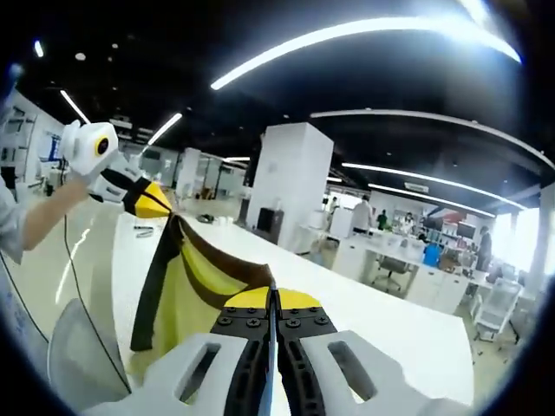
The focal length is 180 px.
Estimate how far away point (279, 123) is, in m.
3.568
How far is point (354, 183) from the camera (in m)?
5.253
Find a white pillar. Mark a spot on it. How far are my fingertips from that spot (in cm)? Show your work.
Where the fingertips would meet: pixel (289, 283), depth ≈ 12.8 cm
White pillar: pixel (296, 153), depth ≈ 308.5 cm
Ahead = object depth - fingertip depth = 308.5 - 12.8 = 295.7 cm
Right of the fingertips ≈ 37.2 cm
Down from the fingertips ≈ -100.6 cm
Distance = √(ahead² + right² + down²) = √(295.7² + 37.2² + (-100.6)²) = 314.6 cm
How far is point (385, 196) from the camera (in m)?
5.614
